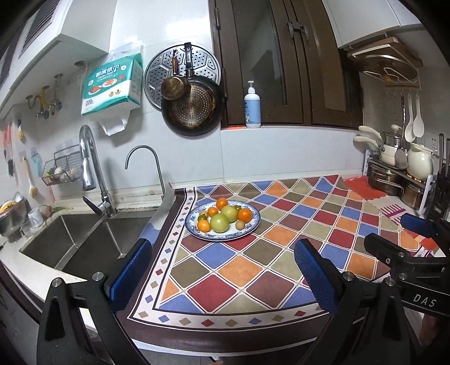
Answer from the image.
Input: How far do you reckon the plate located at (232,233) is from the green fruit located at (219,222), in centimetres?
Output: 4.4 centimetres.
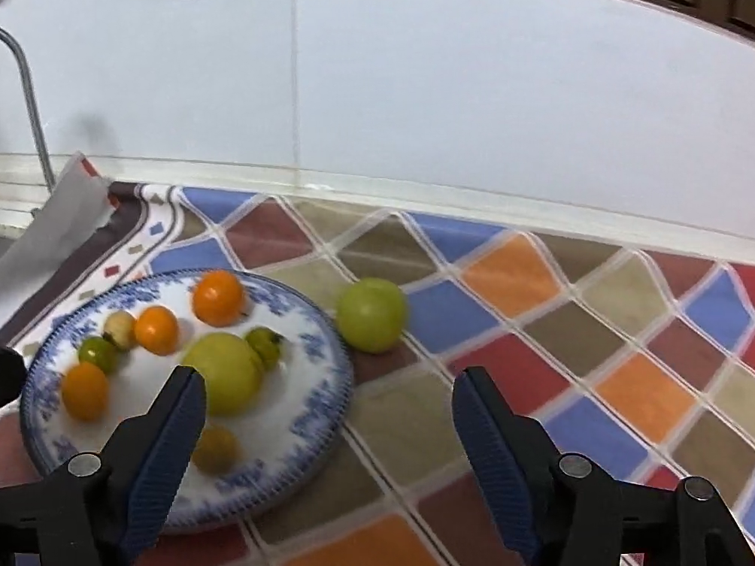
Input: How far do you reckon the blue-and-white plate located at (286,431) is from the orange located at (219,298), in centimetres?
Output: 10.8 centimetres.
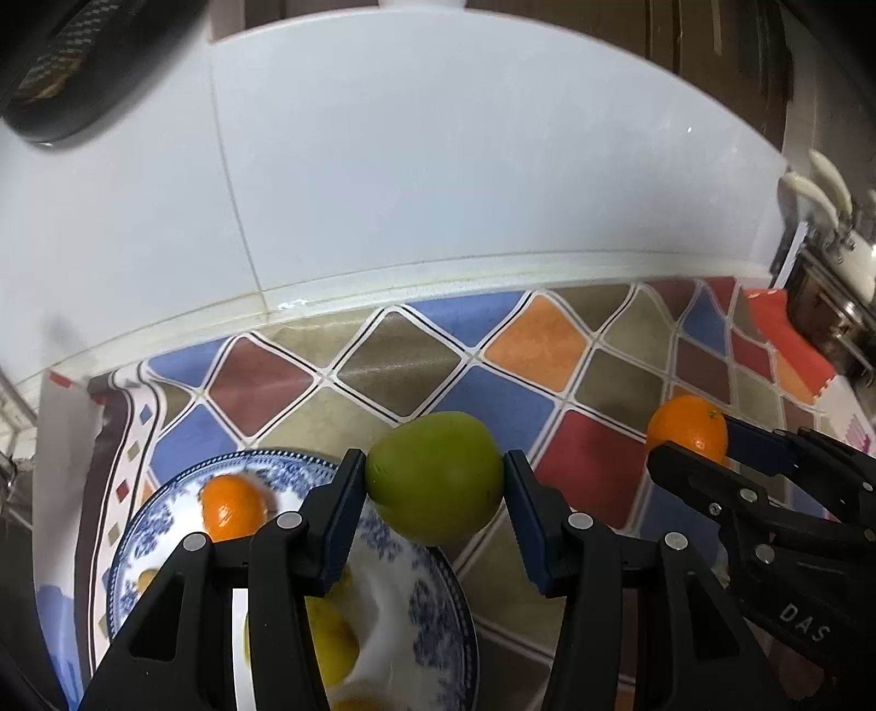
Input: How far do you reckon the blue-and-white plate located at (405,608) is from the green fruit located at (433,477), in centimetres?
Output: 7.9 centimetres.
